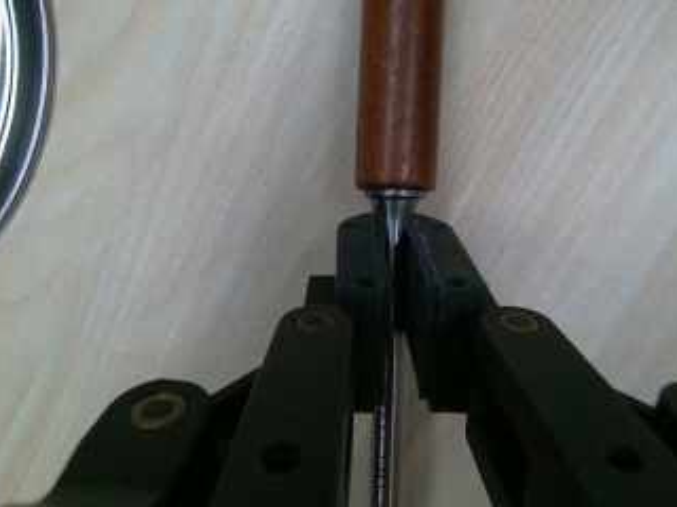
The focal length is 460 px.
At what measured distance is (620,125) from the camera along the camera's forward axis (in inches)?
4.03

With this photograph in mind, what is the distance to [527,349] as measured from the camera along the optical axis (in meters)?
0.067

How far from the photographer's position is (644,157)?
102 millimetres

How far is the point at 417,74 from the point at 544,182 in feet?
0.140

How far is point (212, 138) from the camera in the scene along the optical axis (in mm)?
118

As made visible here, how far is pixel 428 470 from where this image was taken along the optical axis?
115 millimetres

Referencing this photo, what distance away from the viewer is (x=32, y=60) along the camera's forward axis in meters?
0.122

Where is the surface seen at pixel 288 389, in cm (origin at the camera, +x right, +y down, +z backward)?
(-0.6, 1.8, -6.1)

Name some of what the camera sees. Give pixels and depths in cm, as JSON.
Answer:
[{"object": "reddish-brown turned wooden handle", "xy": [396, 96], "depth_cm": 8.7}]

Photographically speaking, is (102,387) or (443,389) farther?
(102,387)

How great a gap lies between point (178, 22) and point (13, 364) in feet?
0.340

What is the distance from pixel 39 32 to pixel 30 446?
0.113 meters

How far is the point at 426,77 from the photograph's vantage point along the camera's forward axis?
8.7cm

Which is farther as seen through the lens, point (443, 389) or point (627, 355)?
point (627, 355)

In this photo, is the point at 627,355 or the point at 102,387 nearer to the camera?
the point at 627,355

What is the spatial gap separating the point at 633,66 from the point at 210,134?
10.2 centimetres

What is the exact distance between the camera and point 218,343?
0.122 m

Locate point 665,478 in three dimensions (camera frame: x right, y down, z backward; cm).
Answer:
(3.4, 2.3, -4.5)
